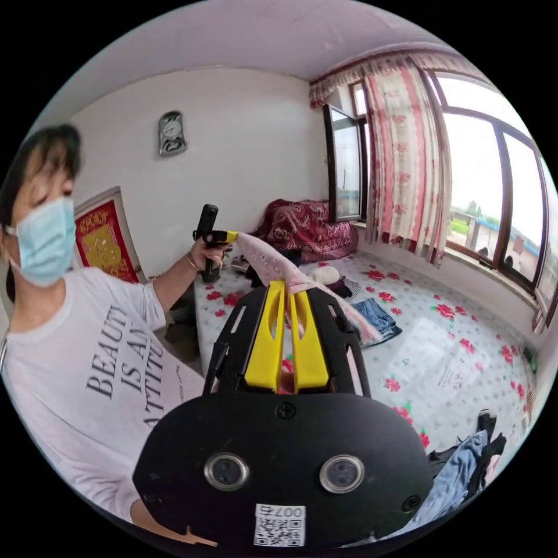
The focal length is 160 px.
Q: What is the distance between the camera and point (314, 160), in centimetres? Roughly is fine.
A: 173 centimetres.
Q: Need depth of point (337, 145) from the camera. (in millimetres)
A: 1358 millimetres.
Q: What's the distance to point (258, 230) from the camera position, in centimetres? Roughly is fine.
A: 175 centimetres.
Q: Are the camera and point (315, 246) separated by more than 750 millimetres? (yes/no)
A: Yes.
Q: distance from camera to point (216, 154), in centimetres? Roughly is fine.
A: 127 centimetres.
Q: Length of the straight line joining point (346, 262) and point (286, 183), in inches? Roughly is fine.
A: 46 inches.
